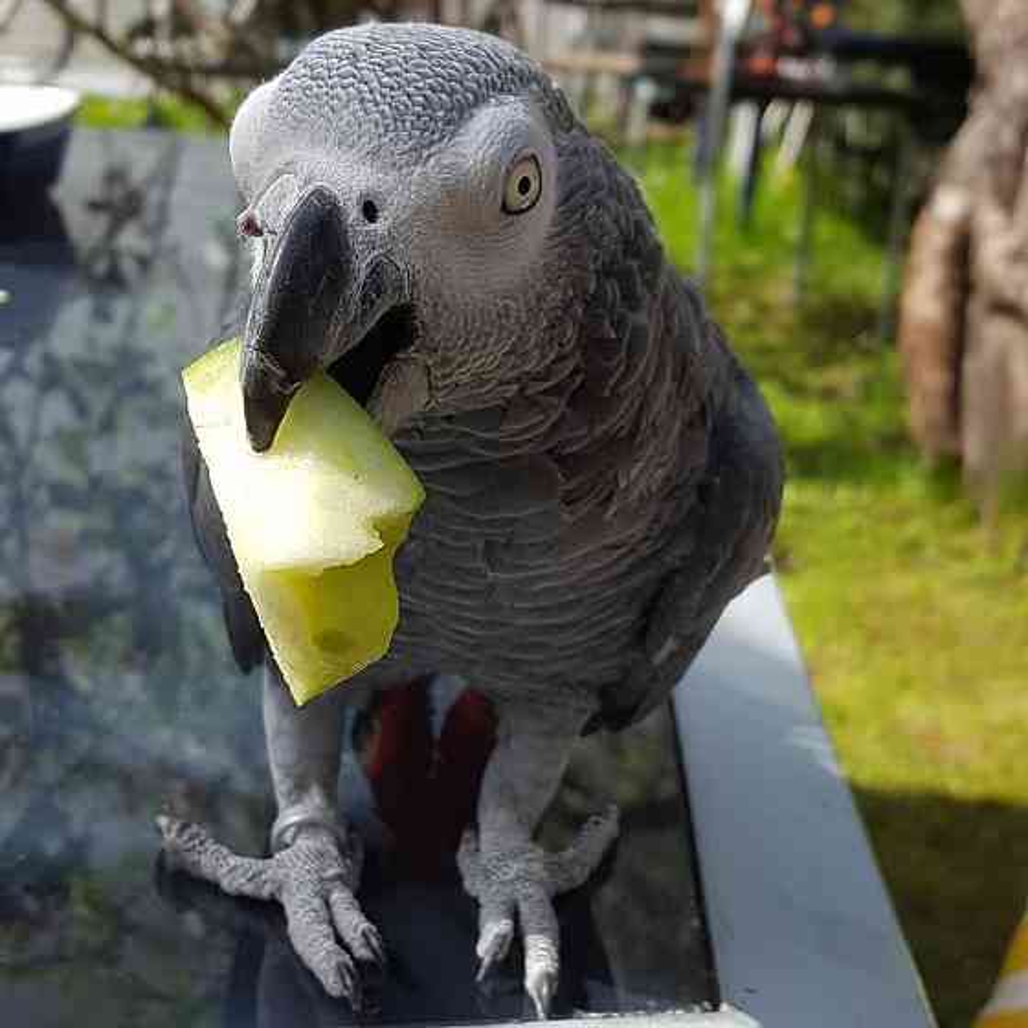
From where the picture was taken, the piece of melon is about 40 cm away.
From where the picture was taken, the grey parrot near [498, 435] is about 45 cm away.
From where the picture was taken, the surface at [446, 314] is about 41 cm away.
From where the picture was taken, the surface at [35, 557] is about 66 cm away.
From where the picture was taken, the surface at [571, 191] is about 44 cm away.
